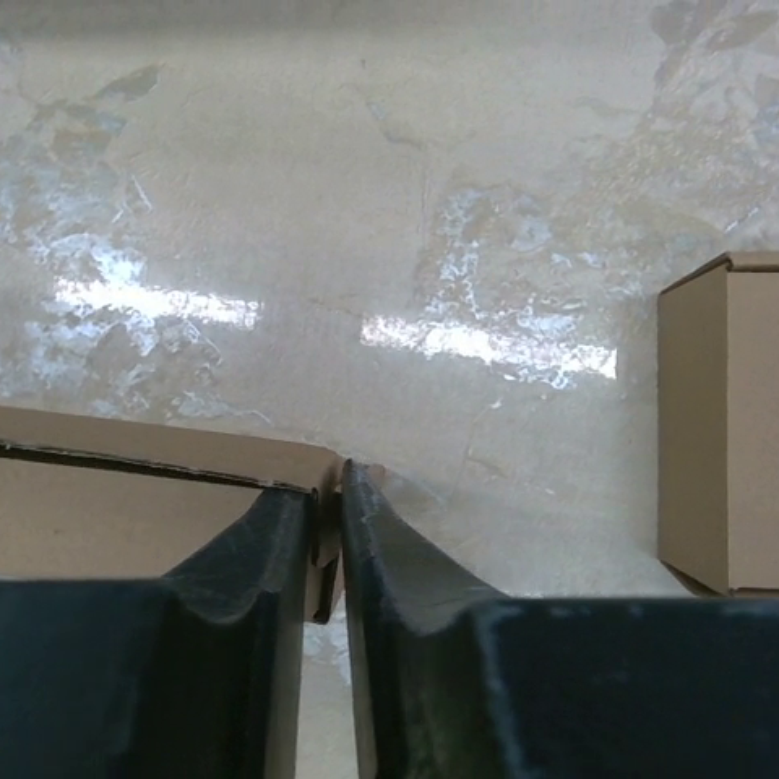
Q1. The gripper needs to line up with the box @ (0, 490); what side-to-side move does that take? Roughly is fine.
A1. Should be 8cm to the left.

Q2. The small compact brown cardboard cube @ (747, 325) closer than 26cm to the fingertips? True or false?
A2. True

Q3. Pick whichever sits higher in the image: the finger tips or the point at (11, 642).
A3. The finger tips are higher in the image.

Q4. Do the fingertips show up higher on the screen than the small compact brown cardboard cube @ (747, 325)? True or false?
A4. False.

